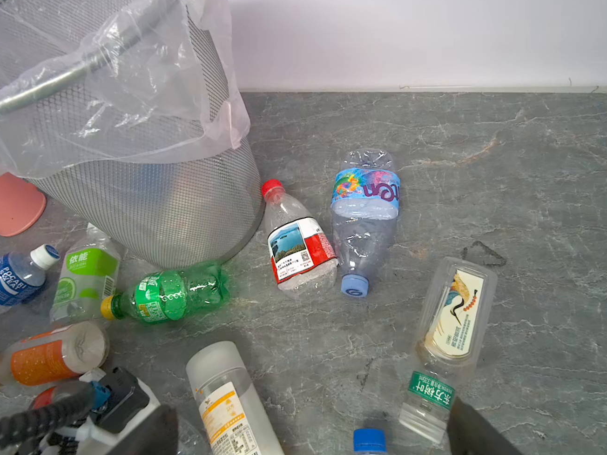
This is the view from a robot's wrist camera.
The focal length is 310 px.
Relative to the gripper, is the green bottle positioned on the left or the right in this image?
left
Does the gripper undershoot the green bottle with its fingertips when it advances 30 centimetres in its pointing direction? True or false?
false
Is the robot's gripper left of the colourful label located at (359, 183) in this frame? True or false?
true
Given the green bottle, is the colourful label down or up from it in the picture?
up
